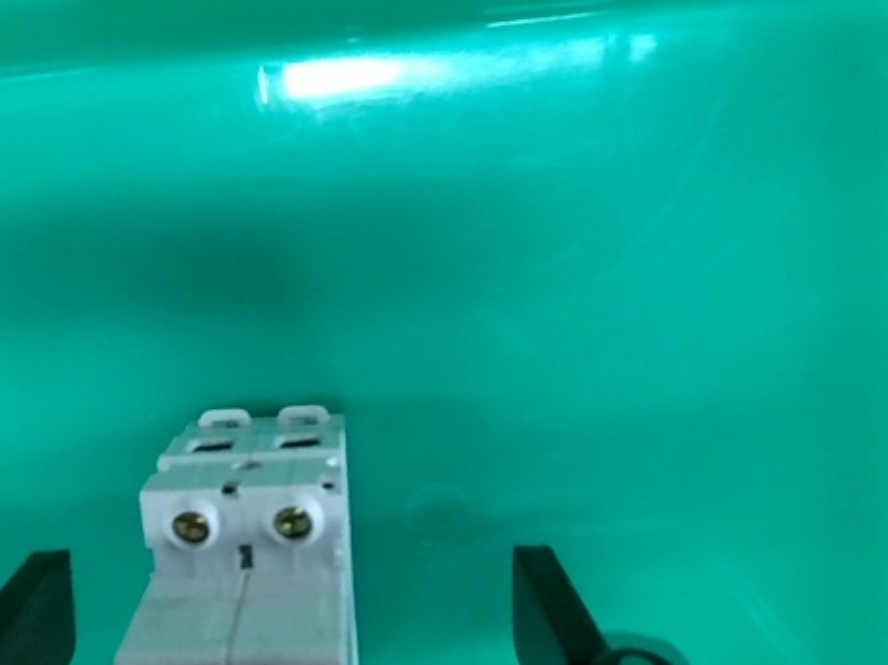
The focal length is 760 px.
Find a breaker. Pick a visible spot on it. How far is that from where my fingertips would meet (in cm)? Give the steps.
Where the fingertips would meet: at (292, 562), depth ≈ 16.4 cm
Breaker: at (235, 656), depth ≈ 11.4 cm
Forward = object depth − fingertip depth = 11.4 − 16.4 = -5.0 cm
Right of the fingertips ≈ -0.5 cm
Down from the fingertips ≈ -0.4 cm
Total distance = √(forward² + right² + down²) = √((-5.0)² + (-0.5)² + (-0.4)²) = 5.0 cm
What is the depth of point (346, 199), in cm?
16.3
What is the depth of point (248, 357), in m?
0.170
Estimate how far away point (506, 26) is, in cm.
15.5
